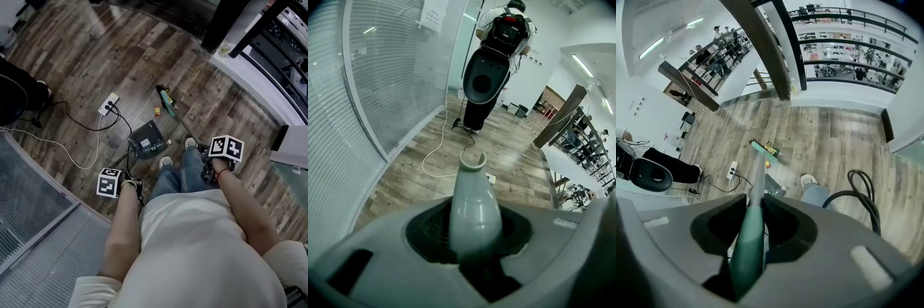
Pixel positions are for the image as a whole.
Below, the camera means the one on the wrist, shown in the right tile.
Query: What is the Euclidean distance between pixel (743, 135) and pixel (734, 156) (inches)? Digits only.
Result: 11.3
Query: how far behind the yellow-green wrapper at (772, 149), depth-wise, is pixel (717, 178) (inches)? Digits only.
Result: 7.3
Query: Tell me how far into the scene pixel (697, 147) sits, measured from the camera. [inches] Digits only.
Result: 58.5
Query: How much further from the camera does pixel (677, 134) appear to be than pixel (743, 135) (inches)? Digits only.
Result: 25.4
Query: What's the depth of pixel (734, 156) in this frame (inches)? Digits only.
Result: 42.5
